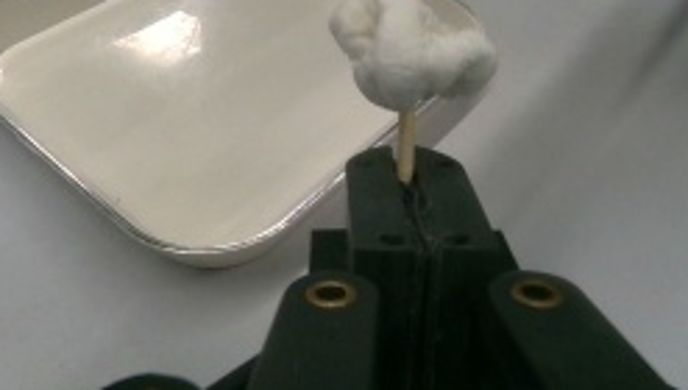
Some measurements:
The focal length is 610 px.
How far off is pixel (338, 257) from pixel (616, 96), in cm? Just the number.
18.1
How far off is pixel (630, 199) from pixel (324, 196), in cm? Just the number.
10.1
How far off is pixel (683, 305) from pixel (32, 257), in cm? Just the number.
18.4
How far does the camera sit from pixel (683, 305), in cm? Just the number.
17.2
i need the depth for pixel (630, 199)
Measure in cm. Just the number.
19.6
Let me know the depth of pixel (616, 96). Measure in cm. Just the number.
22.9
Is pixel (32, 204) nearer to the point the photo was taken from than pixel (338, 257)?
No
Give me the range from the camera to pixel (32, 257). Measure in cm. Just the number.
17.0
